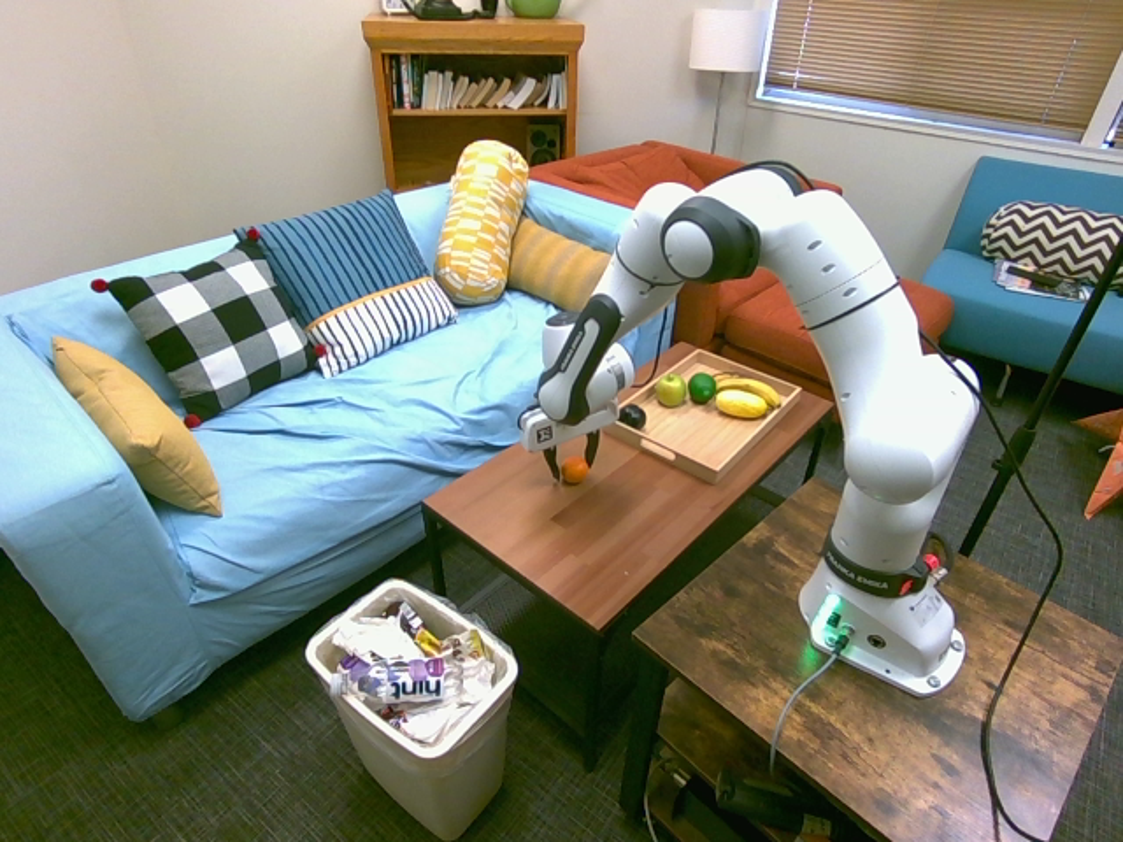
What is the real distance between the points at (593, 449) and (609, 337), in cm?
40.9
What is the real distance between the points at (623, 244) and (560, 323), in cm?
22.4
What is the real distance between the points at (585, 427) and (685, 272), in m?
0.441
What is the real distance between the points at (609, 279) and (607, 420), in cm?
40.1
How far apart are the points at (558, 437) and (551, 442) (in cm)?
1.7
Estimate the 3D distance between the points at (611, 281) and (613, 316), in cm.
5.1
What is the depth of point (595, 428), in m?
1.341
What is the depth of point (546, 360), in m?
1.210
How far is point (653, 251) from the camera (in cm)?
93.5
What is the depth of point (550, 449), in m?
1.322
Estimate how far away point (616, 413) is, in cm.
134.2
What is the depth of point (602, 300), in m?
0.993
